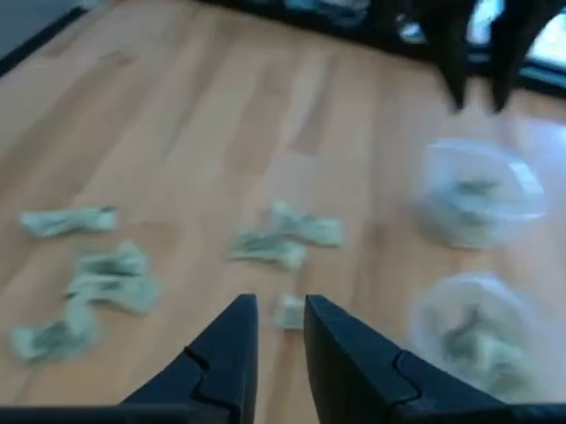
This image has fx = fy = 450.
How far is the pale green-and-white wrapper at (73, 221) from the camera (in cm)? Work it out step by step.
Real span: about 6.3 cm
Endpoints: (22, 225), (116, 218)
Span in the image = sqrt((116 - 22)^2 + (225 - 218)^2) = 94 px
Depth = focal length * real span / span in the image = 450 * 6.3 / 94 = 30.2 cm
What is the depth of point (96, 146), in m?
0.384
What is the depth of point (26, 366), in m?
0.251
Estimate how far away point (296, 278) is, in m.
0.324
